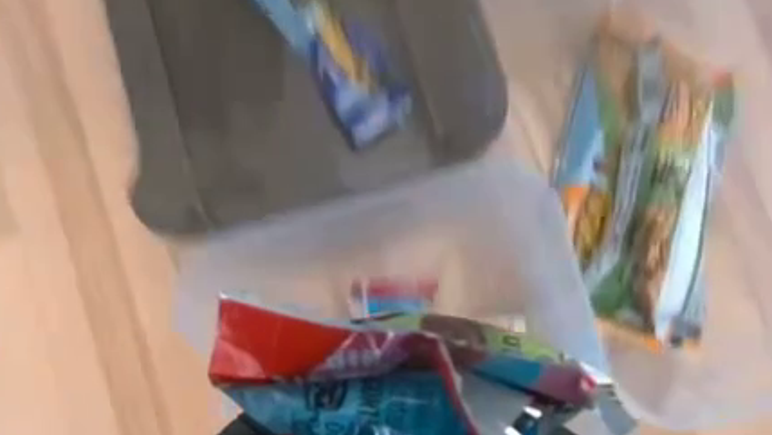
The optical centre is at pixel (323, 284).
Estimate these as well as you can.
Operator: Tell me the x, y and z of the green-and-tan bar as seen from the camera, in meters, with x forward, y left, z up.
Robot: (0.241, -0.135, 0.042)
